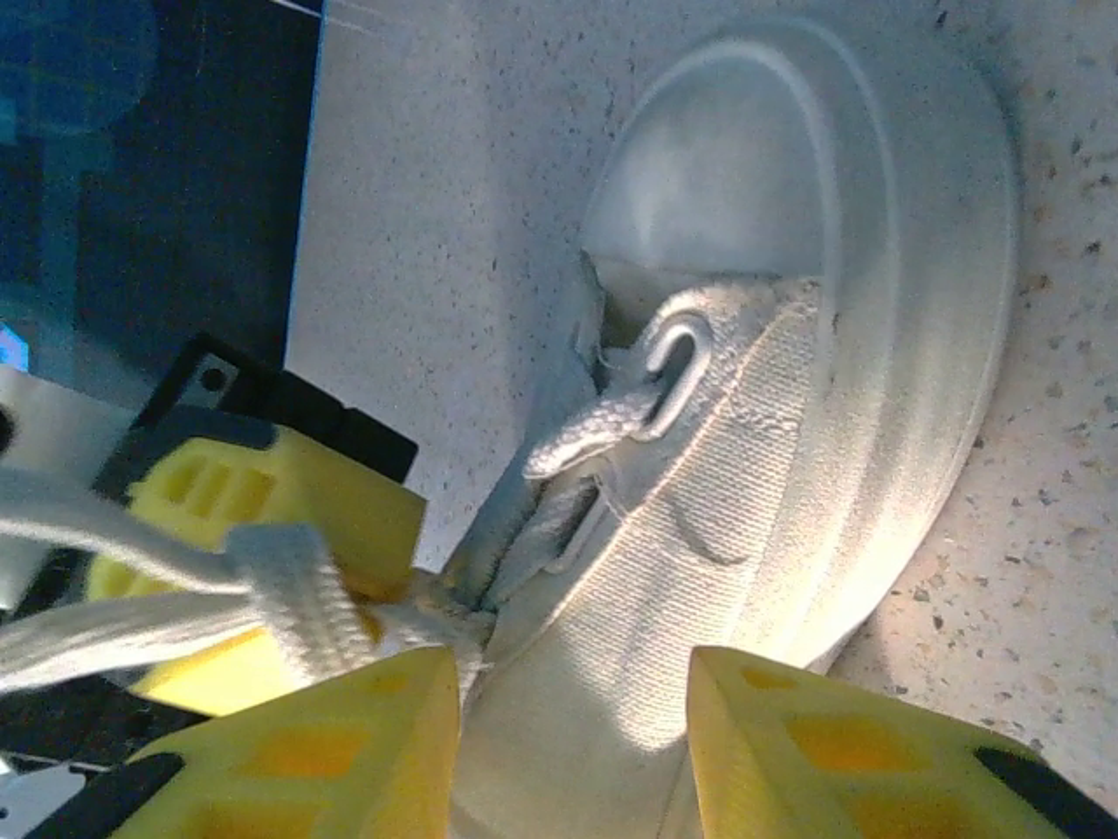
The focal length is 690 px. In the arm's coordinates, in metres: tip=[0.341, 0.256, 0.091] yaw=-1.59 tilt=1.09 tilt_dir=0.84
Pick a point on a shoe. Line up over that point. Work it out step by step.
Shoe: pixel (800, 226)
Going straight down, the gripper lands at: (823, 642)
Error right in the image ~ 0.018 m, ignoring height (the point only appears left of the landing spot because of the viewpoint)
Error up in the image ~ 0.067 m
Image right, in the arm's axes = (cos(yaw), sin(yaw)) = (cos(-1.59), sin(-1.59)) = (-0.019, -1.000)
Image up, in the arm's axes = (-sin(yaw), cos(yaw)) = (1.000, -0.019)
Move = error right * image right + error up * image up = 0.018 * (-0.019, -1.000) + 0.067 * (1.000, -0.019) = (0.067, -0.019) m
New position = tip + move = (0.341, 0.256) + (0.067, -0.019) = (0.408, 0.237) m
Distance to move = sqrt(0.067**2 + (-0.019)**2) = 0.070 m
Already lined up (within 0.02 m)? 0.070 >= 0.02, so no
